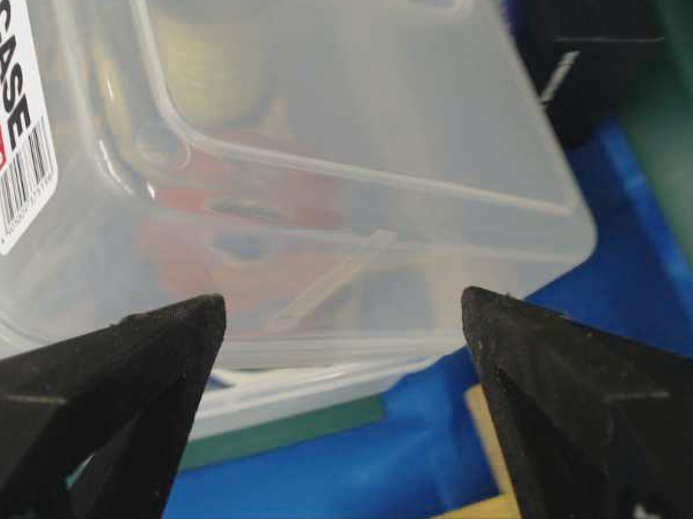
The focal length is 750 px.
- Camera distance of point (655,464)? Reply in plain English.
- Approximately 7.7 centimeters.
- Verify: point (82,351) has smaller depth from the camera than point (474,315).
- Yep.
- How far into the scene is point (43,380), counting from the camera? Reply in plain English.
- It's about 9.4 centimeters away.
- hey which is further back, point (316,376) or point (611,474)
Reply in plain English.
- It's point (316,376).
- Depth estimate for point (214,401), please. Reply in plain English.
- Maybe 26.0 centimeters.
